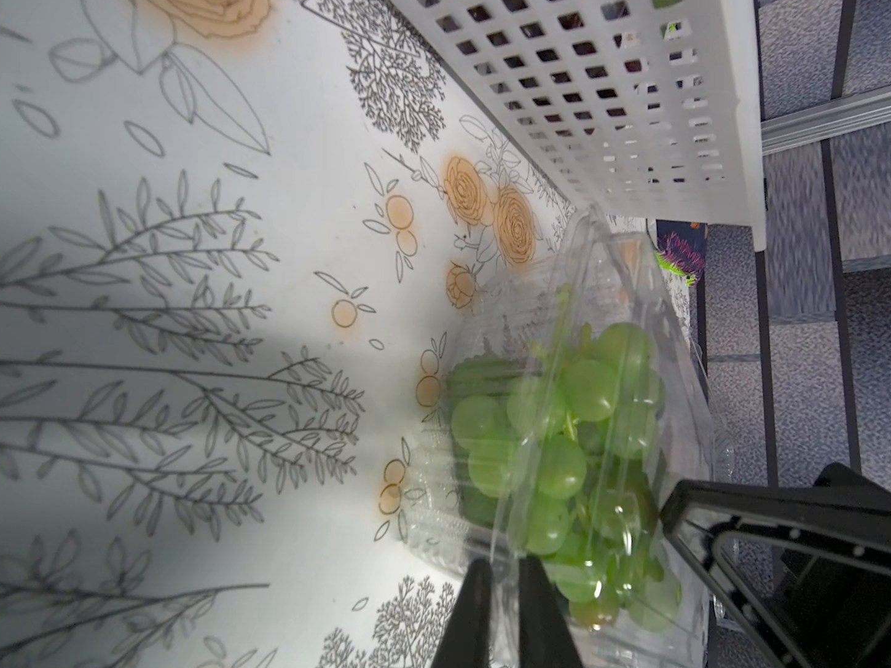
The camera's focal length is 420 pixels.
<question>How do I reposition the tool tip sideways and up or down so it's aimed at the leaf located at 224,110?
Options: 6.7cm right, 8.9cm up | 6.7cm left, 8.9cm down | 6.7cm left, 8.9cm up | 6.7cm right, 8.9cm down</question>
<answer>6.7cm left, 8.9cm up</answer>
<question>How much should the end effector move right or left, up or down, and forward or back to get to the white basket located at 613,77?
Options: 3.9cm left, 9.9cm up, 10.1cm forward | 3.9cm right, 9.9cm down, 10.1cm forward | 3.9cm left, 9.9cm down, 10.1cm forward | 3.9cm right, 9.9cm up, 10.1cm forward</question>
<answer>3.9cm right, 9.9cm up, 10.1cm forward</answer>
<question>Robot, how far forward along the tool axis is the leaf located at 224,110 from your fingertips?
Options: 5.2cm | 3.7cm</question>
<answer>5.2cm</answer>
